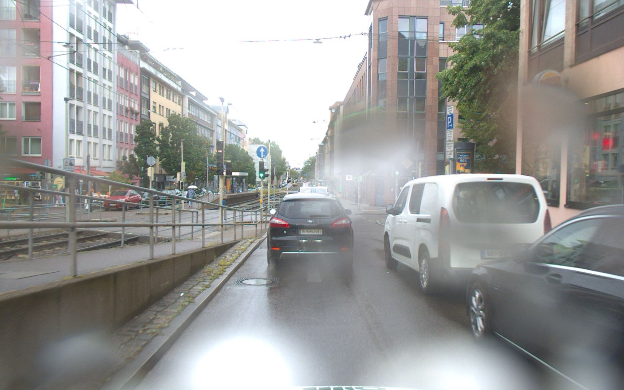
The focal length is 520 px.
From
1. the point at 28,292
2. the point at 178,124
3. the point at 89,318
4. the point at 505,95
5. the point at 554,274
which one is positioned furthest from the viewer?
the point at 178,124

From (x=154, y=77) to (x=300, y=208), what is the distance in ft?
219

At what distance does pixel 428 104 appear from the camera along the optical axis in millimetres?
45533

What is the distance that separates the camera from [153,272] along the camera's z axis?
21.2ft

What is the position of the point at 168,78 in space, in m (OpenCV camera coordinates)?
(-22.56, -16.40, 79.77)

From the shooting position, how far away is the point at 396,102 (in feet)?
149

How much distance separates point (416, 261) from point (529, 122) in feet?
22.5

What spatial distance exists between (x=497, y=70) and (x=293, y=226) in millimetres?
14087

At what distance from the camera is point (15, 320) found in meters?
3.37

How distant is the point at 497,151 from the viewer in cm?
3753

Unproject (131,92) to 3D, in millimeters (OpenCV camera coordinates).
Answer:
(-22246, -11319, 62922)

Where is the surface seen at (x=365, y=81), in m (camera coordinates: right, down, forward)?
(4.92, -10.75, 53.84)

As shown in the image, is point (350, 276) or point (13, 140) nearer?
point (350, 276)

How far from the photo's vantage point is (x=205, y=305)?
6.86 meters

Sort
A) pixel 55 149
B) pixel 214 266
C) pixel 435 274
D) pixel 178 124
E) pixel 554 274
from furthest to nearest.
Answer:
pixel 178 124 > pixel 55 149 > pixel 214 266 > pixel 435 274 > pixel 554 274

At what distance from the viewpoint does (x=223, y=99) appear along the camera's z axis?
850 inches

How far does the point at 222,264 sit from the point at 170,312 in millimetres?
3888

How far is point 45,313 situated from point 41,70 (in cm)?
4717

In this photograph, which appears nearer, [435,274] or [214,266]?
[435,274]

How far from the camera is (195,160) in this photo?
7260 cm

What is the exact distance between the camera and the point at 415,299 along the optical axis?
7.56 m

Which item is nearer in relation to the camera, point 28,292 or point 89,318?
point 28,292

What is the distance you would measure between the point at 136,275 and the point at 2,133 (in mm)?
40557
